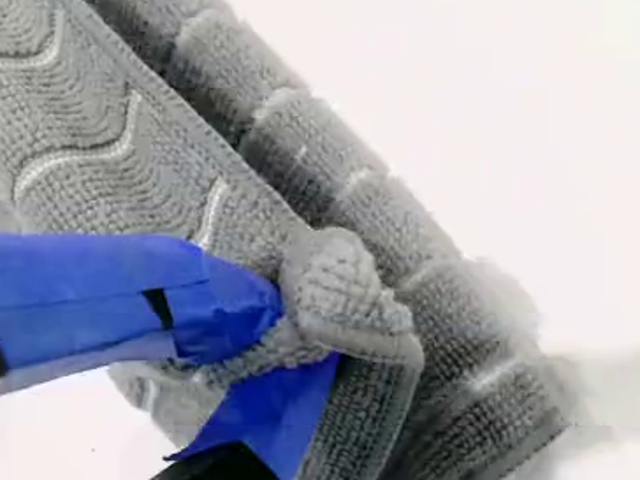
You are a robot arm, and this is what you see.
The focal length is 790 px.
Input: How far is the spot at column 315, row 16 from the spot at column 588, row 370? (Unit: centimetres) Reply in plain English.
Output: The 3D distance between the spot at column 315, row 16 and the spot at column 588, row 370 comes to 9.7 centimetres.
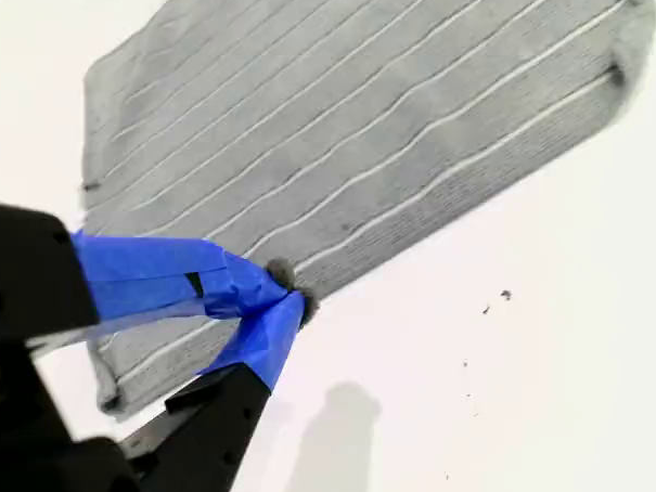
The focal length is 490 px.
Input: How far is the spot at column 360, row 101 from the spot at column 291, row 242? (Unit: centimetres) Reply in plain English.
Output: The 3D distance between the spot at column 360, row 101 and the spot at column 291, row 242 comes to 7.6 centimetres.
